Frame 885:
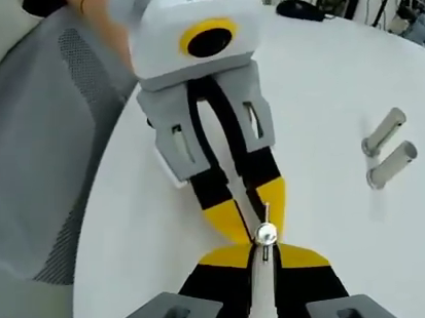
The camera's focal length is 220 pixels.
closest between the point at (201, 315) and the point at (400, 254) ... point at (201, 315)
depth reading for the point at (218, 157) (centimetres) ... 21.7
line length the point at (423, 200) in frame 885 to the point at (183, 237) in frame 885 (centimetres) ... 26.6
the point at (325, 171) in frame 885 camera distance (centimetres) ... 19.7
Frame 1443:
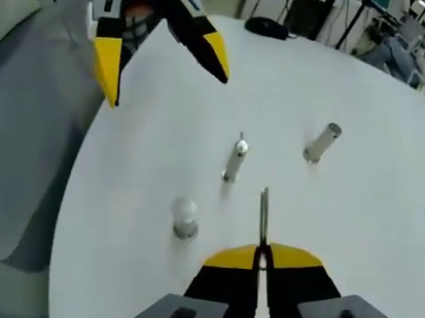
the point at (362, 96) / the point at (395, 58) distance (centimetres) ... 176.5
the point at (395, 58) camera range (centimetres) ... 130.6
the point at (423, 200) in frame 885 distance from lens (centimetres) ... 16.0
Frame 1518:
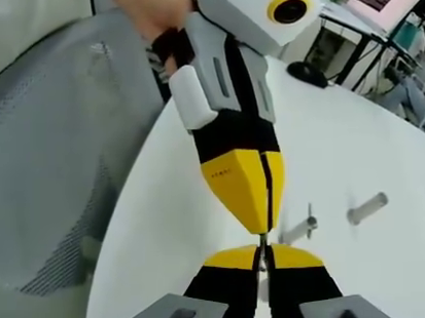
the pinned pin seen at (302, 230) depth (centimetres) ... 18.5
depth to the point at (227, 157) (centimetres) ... 10.4
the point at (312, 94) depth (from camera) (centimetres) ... 42.8
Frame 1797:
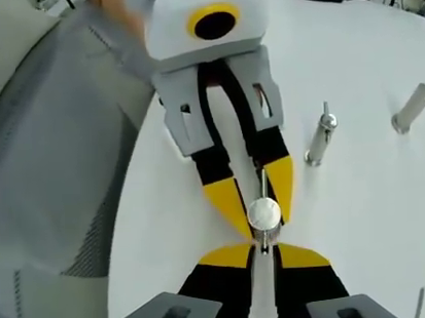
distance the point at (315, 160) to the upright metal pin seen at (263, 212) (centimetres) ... 9.3
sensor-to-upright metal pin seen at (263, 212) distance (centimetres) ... 11.7
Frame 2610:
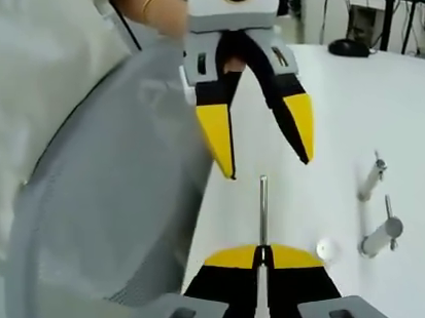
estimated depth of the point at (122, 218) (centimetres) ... 25.2
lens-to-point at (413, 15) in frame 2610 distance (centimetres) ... 86.0
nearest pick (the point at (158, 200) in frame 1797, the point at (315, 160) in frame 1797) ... point at (315, 160) in frame 1797
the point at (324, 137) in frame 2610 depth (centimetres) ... 27.7
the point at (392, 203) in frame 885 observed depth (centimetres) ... 16.8
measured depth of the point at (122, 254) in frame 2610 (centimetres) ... 24.7
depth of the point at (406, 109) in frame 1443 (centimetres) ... 41.9
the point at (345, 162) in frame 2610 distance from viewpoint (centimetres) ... 24.2
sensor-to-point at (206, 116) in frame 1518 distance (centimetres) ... 10.1
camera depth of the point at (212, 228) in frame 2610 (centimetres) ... 23.7
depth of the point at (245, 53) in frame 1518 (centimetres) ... 14.2
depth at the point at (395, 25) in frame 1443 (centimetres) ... 176.0
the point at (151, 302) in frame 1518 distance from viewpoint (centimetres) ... 17.1
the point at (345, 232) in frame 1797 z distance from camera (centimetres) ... 15.3
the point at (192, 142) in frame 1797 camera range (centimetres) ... 13.8
